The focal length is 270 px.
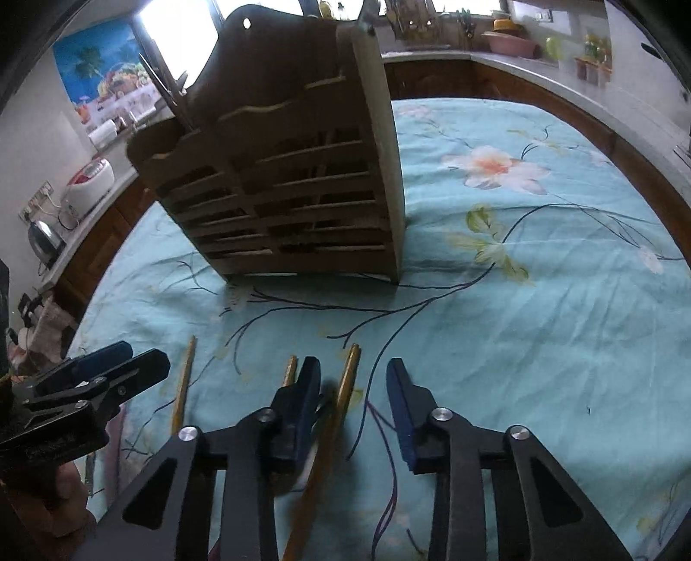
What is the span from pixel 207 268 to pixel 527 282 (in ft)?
0.819

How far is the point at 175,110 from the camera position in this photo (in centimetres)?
12.1

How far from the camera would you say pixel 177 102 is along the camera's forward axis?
0.120 meters

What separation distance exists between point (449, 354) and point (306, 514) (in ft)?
0.350

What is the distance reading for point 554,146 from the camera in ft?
0.706

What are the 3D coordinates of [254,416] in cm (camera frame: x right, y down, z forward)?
(-3.2, 3.9, 7.7)

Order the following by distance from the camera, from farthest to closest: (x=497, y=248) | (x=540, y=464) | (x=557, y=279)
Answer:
(x=497, y=248) > (x=557, y=279) > (x=540, y=464)

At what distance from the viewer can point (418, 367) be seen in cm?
12.5

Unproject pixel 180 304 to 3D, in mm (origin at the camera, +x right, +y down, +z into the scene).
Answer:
(-148, 8, 198)

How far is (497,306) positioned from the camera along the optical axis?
0.431 ft

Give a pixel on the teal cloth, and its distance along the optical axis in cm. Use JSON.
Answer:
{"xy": [539, 302], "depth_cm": 12.5}

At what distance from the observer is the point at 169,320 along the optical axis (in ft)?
0.625

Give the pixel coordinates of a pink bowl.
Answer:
(511, 43)

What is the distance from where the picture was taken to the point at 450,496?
0.046 m

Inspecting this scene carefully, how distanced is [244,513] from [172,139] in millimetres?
198

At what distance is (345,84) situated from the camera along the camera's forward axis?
0.072m

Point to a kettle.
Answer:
(43, 237)

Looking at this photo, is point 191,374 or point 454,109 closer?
point 191,374

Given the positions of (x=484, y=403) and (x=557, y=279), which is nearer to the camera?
(x=484, y=403)

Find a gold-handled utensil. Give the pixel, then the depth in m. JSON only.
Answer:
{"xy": [332, 427], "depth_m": 0.117}

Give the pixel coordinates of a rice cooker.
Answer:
(88,184)

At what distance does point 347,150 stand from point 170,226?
0.330 meters
